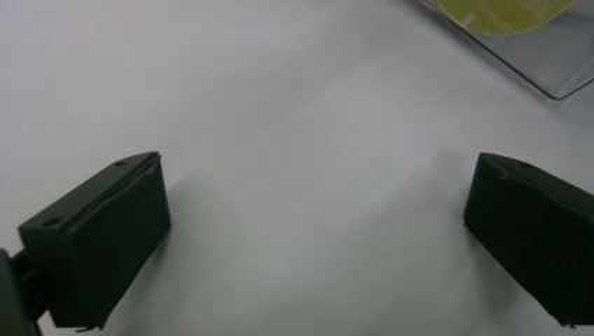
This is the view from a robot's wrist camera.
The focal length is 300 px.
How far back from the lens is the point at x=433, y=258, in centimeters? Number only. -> 9.0
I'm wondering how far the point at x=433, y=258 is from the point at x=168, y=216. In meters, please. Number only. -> 0.081
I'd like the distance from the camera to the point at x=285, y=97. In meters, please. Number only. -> 0.113
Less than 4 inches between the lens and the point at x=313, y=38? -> no
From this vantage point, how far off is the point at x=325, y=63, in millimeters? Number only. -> 120
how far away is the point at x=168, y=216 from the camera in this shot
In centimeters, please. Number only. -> 9.1
